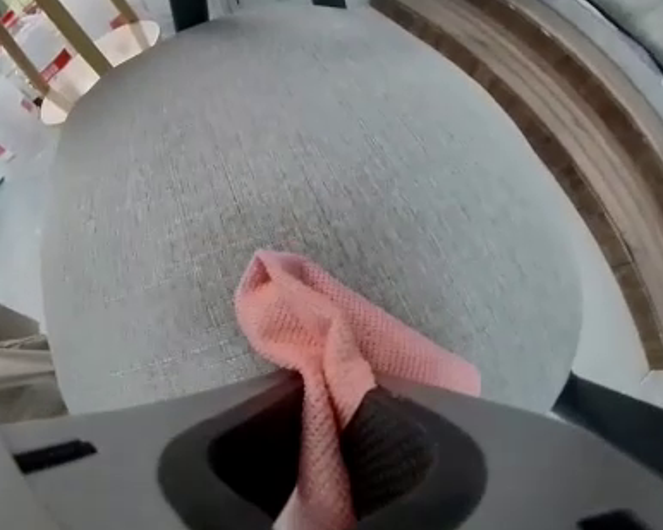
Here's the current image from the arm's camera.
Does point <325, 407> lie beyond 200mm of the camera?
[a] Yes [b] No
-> [b] No
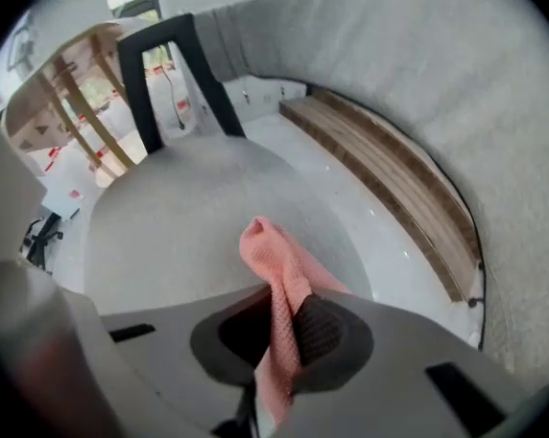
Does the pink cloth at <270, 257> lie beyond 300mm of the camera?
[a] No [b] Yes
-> [a] No
